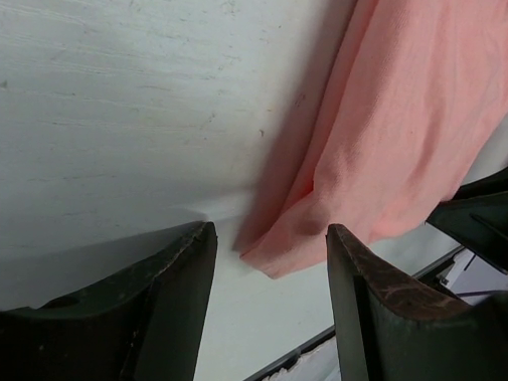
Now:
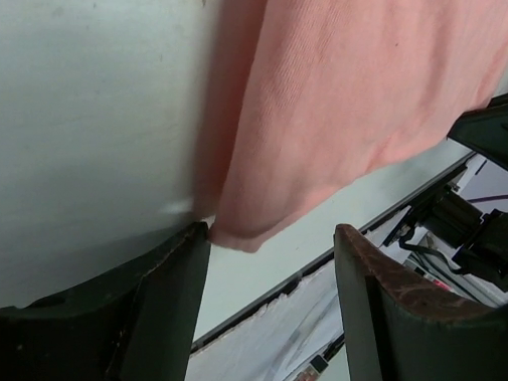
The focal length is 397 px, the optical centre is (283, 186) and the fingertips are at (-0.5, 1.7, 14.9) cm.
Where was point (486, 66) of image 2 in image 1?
[460, 165]
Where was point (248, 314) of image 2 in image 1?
out of view
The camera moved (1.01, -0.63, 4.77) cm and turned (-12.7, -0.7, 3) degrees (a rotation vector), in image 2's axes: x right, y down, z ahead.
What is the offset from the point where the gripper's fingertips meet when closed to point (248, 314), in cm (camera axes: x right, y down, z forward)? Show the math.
In image 1: out of view, so can't triangulate
Estimated depth: about 27.0 cm
Right of the camera = (x - centre x) * depth / focal length = (248 - 283) * 27.0 / 397 = -2.4 cm
Down from the camera = (y - centre y) * depth / focal length = (314 - 186) * 27.0 / 397 = 8.7 cm
Offset = (right, down, depth) - fingertips = (-2.4, 8.7, 27.0) - (-0.5, 1.7, 14.9) = (-1.9, 7.0, 12.1) cm
Between the fingers? no
